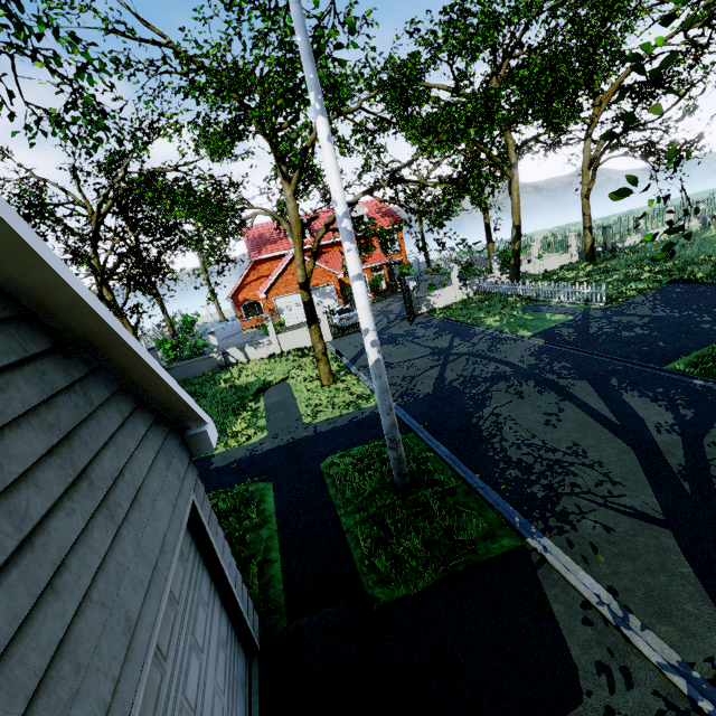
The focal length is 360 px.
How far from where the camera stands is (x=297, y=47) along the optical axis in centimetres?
1063

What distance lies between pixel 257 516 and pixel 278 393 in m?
7.86

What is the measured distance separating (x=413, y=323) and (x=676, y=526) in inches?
677

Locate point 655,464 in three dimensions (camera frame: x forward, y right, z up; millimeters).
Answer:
(6891, 5717, -2056)

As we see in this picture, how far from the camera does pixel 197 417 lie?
4.34 meters

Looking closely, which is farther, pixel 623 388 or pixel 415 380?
pixel 415 380

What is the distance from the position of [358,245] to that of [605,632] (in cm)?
1447

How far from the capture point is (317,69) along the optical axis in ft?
19.9

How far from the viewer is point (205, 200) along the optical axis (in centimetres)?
1294

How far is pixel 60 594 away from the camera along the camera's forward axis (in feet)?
5.90

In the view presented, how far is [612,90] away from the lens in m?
20.8

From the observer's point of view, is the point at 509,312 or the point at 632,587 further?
the point at 509,312

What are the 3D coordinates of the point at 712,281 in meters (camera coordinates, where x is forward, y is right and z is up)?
(15.74, 15.57, 3.37)

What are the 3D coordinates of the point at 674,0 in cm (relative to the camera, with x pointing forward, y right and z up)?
(377, 333, 377)

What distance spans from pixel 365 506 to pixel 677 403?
25.7 ft

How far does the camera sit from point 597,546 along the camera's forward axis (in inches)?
220

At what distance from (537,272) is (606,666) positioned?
86.1 feet

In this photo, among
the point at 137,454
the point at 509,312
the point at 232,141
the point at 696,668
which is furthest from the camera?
the point at 509,312

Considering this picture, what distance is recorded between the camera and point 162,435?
3.76 m

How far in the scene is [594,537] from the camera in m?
5.75

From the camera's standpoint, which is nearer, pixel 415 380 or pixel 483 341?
pixel 415 380

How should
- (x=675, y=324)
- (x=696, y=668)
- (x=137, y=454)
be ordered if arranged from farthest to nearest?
(x=675, y=324) → (x=696, y=668) → (x=137, y=454)

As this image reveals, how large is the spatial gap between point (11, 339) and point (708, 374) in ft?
44.1
